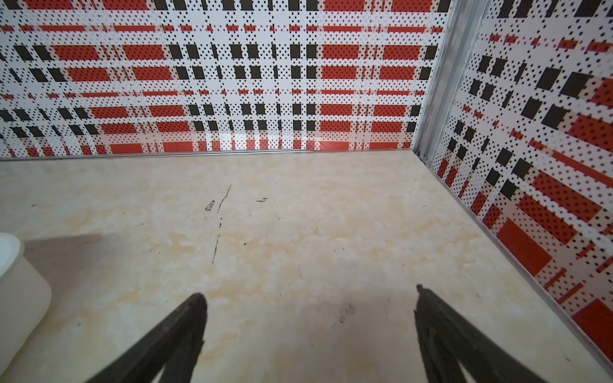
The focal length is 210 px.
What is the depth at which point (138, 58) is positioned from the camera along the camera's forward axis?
1.261 feet

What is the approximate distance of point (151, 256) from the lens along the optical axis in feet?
0.850

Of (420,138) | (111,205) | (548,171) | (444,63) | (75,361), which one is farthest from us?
(420,138)

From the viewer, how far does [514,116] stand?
11.50 inches

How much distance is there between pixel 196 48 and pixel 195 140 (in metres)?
0.166

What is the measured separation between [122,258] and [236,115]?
0.978 ft

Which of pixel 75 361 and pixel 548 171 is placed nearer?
pixel 75 361

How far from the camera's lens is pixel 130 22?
0.357 metres

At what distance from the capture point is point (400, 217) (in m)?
0.301

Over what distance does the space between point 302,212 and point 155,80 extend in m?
0.367

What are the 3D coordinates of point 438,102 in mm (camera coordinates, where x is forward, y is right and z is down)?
(417, 252, -154)

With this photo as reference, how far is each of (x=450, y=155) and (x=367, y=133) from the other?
16.4 cm

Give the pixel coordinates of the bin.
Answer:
(13,299)

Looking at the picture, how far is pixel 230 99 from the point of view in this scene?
427mm

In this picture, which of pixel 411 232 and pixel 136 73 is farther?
pixel 136 73

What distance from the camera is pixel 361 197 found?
33.7 cm

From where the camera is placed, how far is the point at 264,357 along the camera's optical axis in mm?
179

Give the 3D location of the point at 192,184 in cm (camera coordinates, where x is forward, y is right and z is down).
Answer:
(38.3, -20.8, -0.4)
